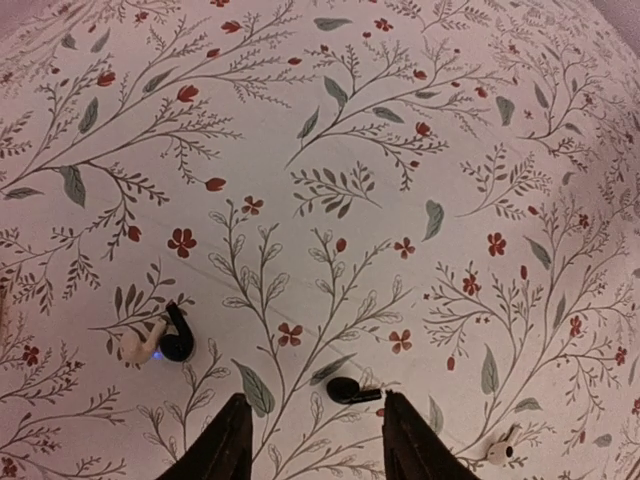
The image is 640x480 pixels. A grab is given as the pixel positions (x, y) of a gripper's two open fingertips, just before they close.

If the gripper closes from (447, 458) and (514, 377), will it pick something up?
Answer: No

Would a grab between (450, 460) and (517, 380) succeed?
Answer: No

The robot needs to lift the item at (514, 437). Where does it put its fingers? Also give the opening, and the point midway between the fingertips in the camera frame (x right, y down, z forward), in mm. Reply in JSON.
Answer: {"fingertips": [[487, 468], [525, 413]], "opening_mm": 44, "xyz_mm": [122, 132, 168]}

